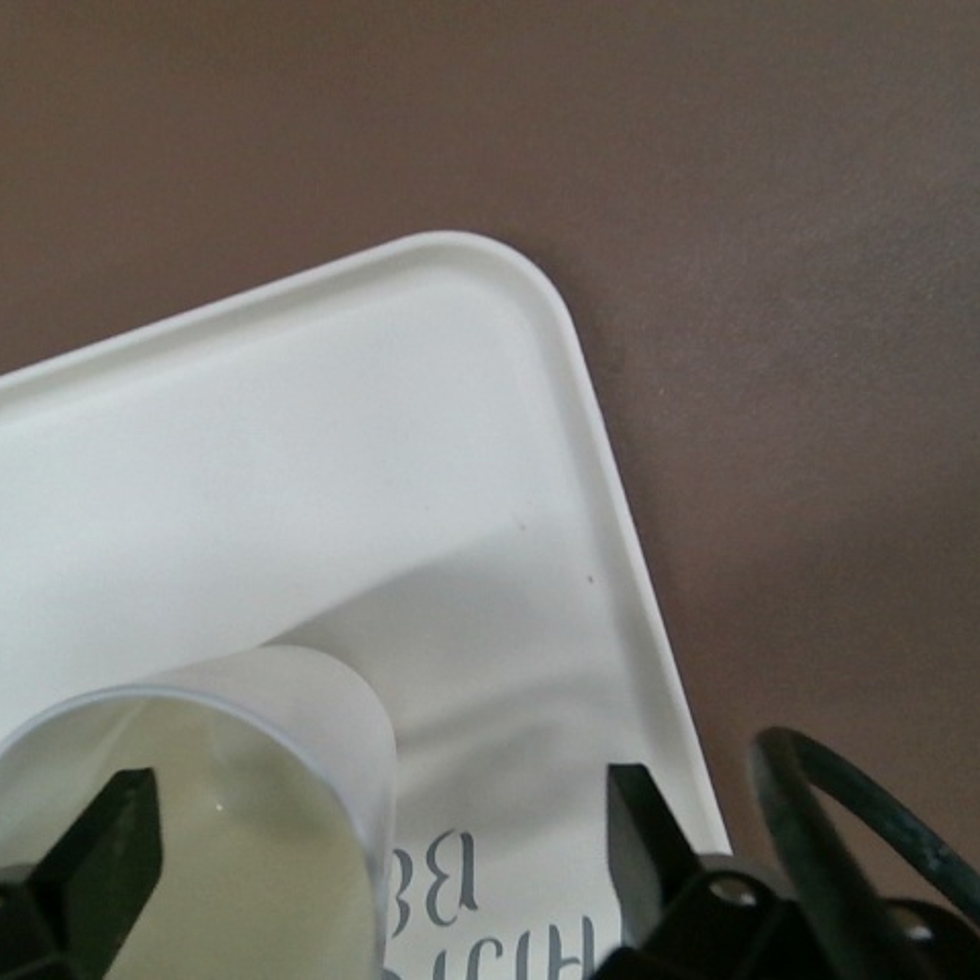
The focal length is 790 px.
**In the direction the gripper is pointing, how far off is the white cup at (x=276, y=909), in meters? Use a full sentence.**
The white cup at (x=276, y=909) lies ahead of the gripper tips, along the gripper axis, by 0.016 m.

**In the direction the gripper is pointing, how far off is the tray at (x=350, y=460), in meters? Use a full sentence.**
The tray at (x=350, y=460) lies ahead of the gripper tips, along the gripper axis, by 0.051 m.

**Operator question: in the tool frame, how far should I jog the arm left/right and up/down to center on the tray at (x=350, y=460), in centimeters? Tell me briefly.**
Shift 1.0 cm to the left and 6.3 cm up.

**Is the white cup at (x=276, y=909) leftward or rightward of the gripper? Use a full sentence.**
Relative to my fingers, the white cup at (x=276, y=909) is on my left.

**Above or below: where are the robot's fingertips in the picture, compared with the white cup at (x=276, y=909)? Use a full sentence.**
The robot's fingertips appear above the white cup at (x=276, y=909) in the picture.

